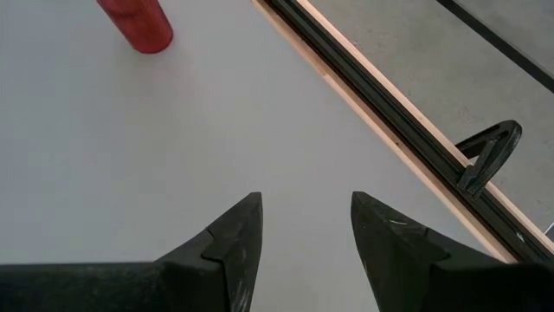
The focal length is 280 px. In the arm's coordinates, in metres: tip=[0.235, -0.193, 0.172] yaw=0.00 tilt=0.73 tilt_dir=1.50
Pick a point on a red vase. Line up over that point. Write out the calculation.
Red vase: at (137, 16)
Spot straight below the gripper: (280, 240)
Offset right in the image ≈ -0.151 m
Offset up in the image ≈ 0.213 m
Image right, in the arm's axes = (cos(yaw), sin(yaw)) = (cos(0.00), sin(0.00)) = (1.000, 0.000)
Image up, in the arm's axes = (-sin(yaw), cos(yaw)) = (0.000, 1.000)
Move = offset right × image right + offset up × image up = -0.151 × (1.000, 0.000) + 0.213 × (0.000, 1.000) = (-0.151, 0.213) m
Goal = tip + move = (0.235, -0.193) + (-0.151, 0.213) = (0.084, 0.020) m
Distance to move = √((-0.151)² + 0.213²) = 0.261 m
Lined up to begin with (within 0.02 m)? 0.261 ≥ 0.02, so no
